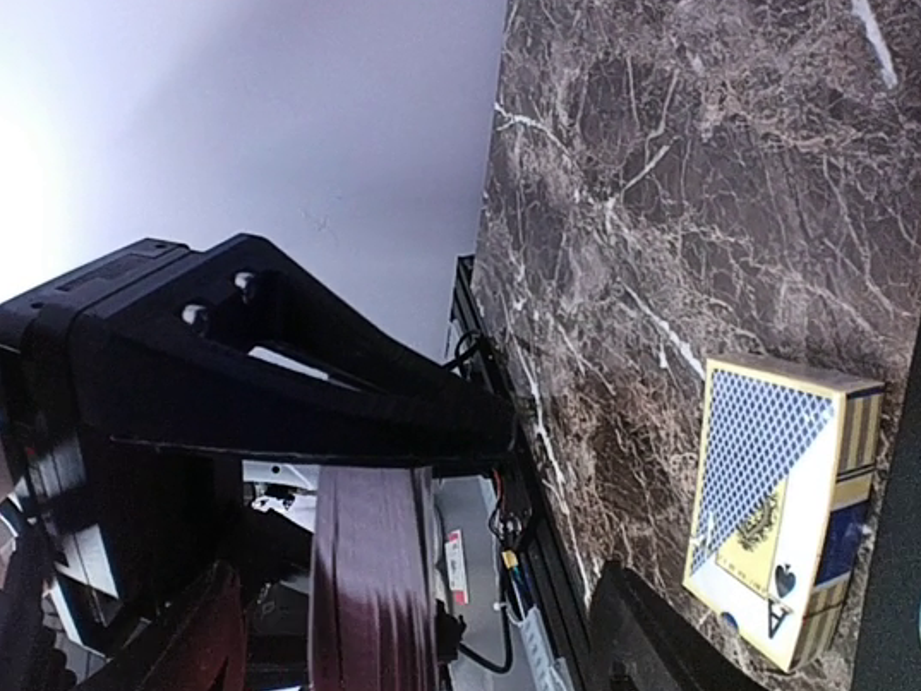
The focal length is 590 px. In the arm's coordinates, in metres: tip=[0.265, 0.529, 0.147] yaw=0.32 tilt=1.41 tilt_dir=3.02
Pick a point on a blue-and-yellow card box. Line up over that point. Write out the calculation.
Blue-and-yellow card box: at (788, 444)
Spot straight below the gripper: (418, 602)
Error right in the image ≈ -0.032 m (measured in the arm's xy plane; from this camera angle, the point appears right of the landing spot)
Error up in the image ≈ 0.009 m
Image right, in the arm's axes = (cos(yaw), sin(yaw)) = (cos(0.32), sin(0.32)) = (0.949, 0.315)
Image up, in the arm's axes = (-sin(yaw), cos(yaw)) = (-0.315, 0.949)
Move = error right × image right + error up × image up = -0.032 × (0.949, 0.315) + 0.009 × (-0.315, 0.949) = (-0.033, -0.002) m
New position = tip + move = (0.265, 0.529) + (-0.033, -0.002) = (0.232, 0.527) m
Length of the move = √((-0.033)² + (-0.002)²) = 0.033 m
Lined up already (within 0.02 m)? 0.033 ≥ 0.02, so no
